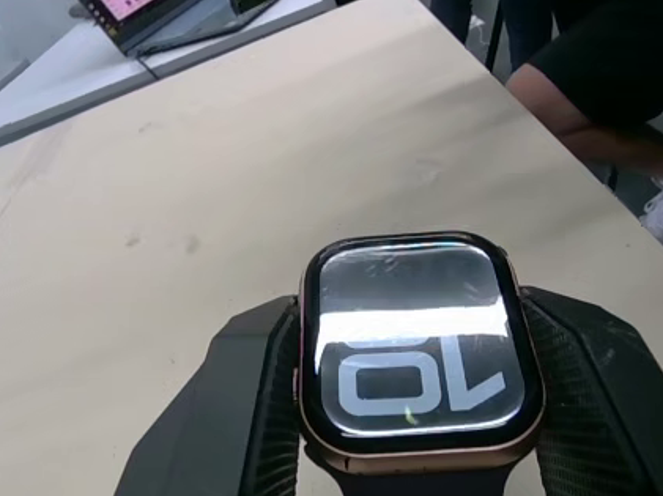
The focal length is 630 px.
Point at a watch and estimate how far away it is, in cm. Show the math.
Location: (421, 397)
Edge pixels: (303, 431), (536, 431)
Apparent span = 536 - 303 = 233 px
Actual span ~ 3.0 cm
Distance = focal length * actual span / apparent span = 630 * 3.0 / 233 = 8.1 cm
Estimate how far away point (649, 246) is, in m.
0.302
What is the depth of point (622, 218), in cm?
32.7
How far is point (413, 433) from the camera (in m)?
0.081
